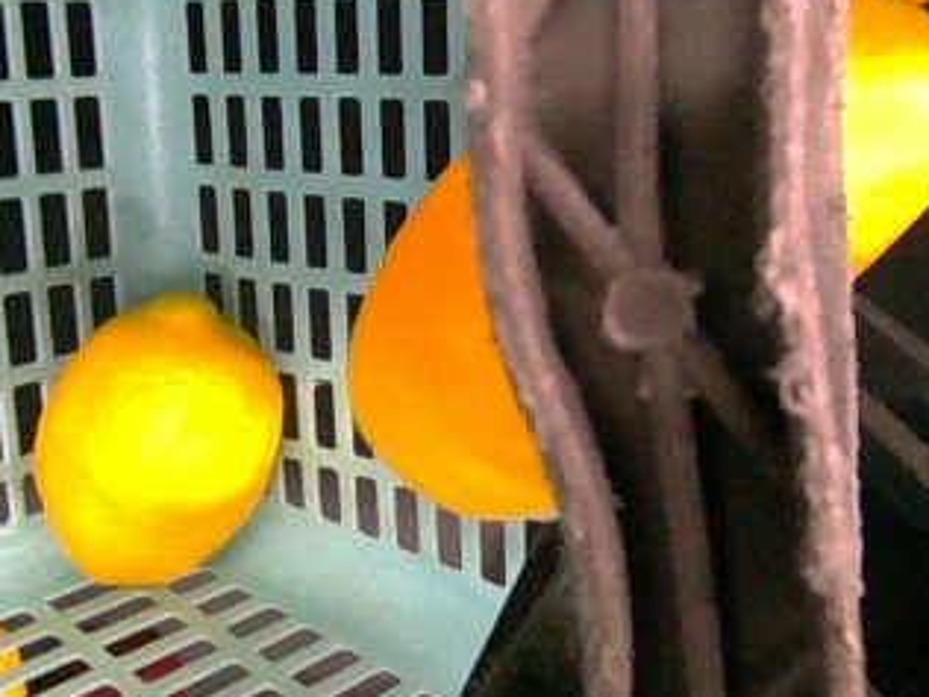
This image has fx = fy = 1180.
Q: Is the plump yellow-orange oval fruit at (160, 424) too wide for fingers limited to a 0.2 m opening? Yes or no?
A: No
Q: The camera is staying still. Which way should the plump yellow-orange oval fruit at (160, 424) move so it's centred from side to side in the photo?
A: Right
